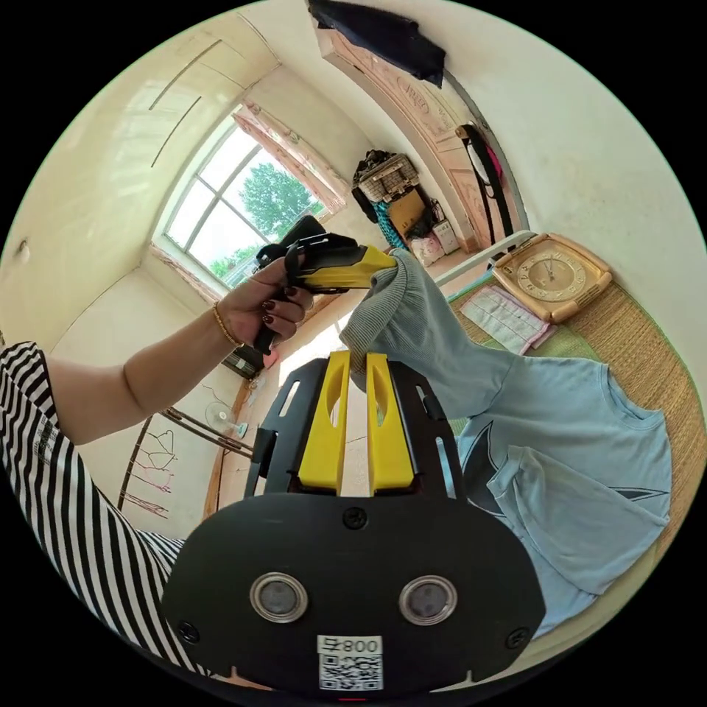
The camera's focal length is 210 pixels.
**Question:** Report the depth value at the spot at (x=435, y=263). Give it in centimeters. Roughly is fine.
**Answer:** 200 cm

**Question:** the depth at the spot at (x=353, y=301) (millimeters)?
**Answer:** 2634 mm

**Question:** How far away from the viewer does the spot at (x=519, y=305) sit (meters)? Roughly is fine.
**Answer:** 0.57 m

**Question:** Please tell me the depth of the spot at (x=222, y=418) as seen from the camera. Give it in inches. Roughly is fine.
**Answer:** 100 in

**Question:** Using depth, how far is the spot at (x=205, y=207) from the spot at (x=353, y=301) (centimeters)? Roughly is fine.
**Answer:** 258 cm

